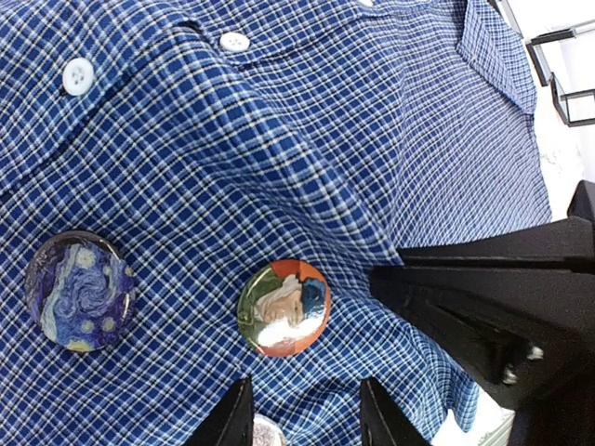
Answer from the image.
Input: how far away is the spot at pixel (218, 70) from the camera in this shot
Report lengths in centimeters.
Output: Approx. 8.3 cm
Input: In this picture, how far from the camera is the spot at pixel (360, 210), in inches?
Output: Approx. 3.8 in
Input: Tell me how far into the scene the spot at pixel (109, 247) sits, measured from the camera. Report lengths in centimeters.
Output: Approx. 9.7 cm
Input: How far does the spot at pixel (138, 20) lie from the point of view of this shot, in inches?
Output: Approx. 3.0 in
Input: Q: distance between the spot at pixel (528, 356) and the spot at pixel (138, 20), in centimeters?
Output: Approx. 15.9 cm
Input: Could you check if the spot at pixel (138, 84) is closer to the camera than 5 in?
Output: Yes
